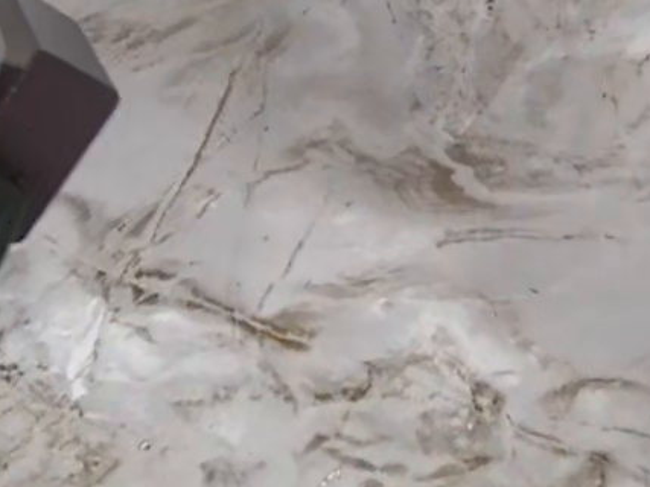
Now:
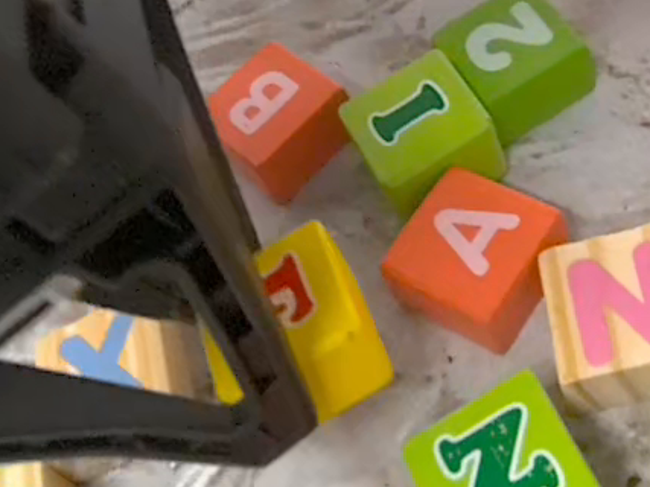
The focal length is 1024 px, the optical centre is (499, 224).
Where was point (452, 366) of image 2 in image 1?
out of view
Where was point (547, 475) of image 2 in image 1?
out of view
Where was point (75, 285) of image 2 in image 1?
moved
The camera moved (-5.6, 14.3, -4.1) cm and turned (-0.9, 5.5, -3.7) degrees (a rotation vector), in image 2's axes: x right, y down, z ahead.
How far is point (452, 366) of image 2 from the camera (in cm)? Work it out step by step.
In image 1: out of view, so can't triangulate
Estimated depth ≈ 22.1 cm
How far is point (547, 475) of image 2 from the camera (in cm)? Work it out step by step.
In image 1: out of view, so can't triangulate
Estimated depth ≈ 18.2 cm
